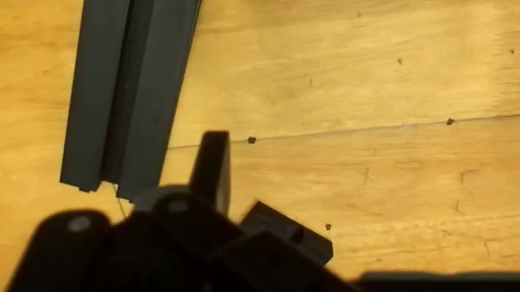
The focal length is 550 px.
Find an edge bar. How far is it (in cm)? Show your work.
Location: (134, 81)
Edge pixels: (74, 72), (179, 96)
Size in the image = sqrt((179 - 74)^2 + (96 - 72)^2) = 108 px
Real size: about 6.4 cm
Distance from the camera = focal length * real size / size in the image = 550 * 6.4 / 108 = 32.6 cm
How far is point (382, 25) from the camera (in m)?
0.329
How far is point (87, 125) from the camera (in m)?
0.345
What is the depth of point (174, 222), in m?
0.108
